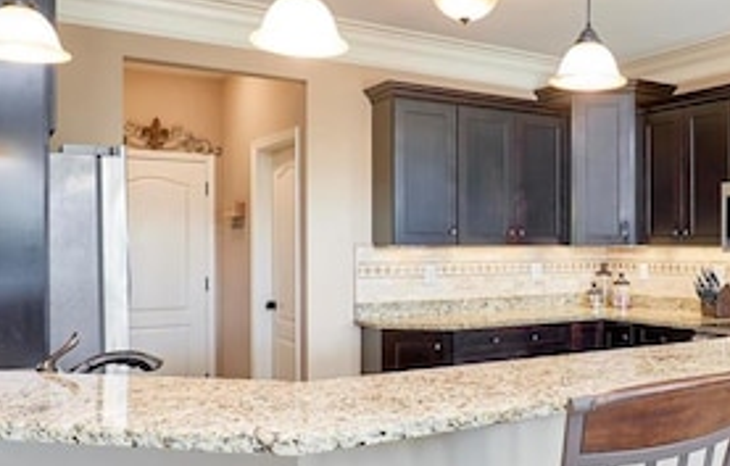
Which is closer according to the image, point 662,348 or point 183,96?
point 662,348

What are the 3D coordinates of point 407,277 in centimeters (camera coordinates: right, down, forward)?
(30, 29, 532)

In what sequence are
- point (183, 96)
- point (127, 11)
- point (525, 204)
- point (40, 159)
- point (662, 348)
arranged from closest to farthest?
point (662, 348)
point (40, 159)
point (127, 11)
point (525, 204)
point (183, 96)

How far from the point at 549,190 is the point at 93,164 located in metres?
3.08

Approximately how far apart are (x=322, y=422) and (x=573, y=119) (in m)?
4.57

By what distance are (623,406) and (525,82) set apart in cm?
477

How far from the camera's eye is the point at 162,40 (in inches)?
183

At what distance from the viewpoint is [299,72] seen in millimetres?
5010

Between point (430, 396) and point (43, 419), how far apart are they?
2.17ft

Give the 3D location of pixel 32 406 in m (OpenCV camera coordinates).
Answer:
(-0.58, 0.31, 1.54)

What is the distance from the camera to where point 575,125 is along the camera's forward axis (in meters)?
5.48

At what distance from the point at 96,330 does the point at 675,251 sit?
12.3 ft

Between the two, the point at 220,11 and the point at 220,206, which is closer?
the point at 220,11

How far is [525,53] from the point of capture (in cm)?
553

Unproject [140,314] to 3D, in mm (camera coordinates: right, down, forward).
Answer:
(-1619, 607, 6310)

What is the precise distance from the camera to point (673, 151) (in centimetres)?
509

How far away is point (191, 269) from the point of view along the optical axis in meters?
6.49

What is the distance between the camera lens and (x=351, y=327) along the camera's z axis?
516cm

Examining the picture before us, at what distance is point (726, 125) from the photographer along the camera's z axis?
470cm

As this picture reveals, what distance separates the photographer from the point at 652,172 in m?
5.29

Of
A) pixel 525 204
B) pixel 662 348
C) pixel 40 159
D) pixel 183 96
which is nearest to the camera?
pixel 662 348

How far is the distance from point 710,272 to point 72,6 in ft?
13.4

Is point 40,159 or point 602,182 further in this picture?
point 602,182
